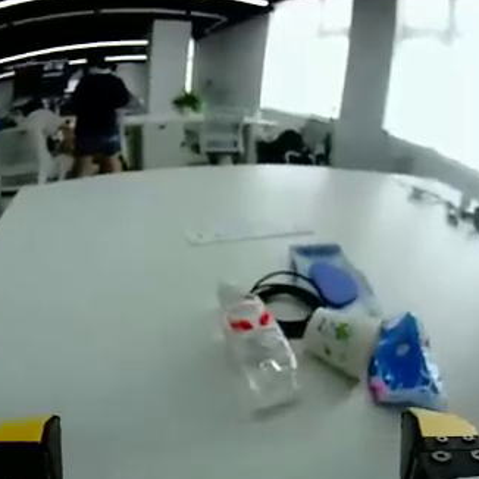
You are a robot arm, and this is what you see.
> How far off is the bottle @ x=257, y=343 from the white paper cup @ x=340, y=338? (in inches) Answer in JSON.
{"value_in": 3.7}
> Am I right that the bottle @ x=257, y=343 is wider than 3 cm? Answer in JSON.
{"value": true}
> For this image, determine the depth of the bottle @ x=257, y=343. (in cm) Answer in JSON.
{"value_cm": 31.8}
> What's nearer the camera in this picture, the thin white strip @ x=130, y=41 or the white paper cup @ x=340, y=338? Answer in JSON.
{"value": "white paper cup"}
